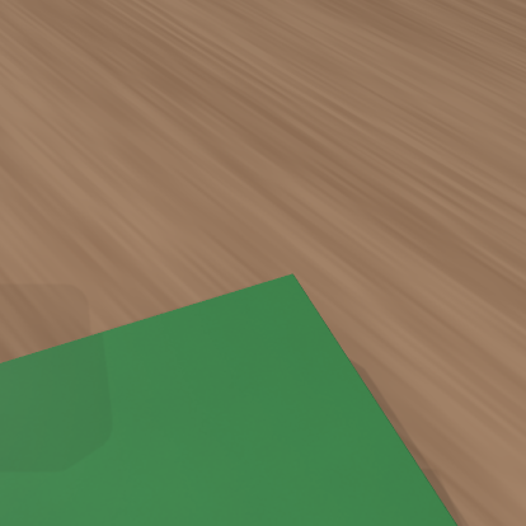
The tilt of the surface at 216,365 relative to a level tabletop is 0°.
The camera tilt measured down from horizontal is 48°.
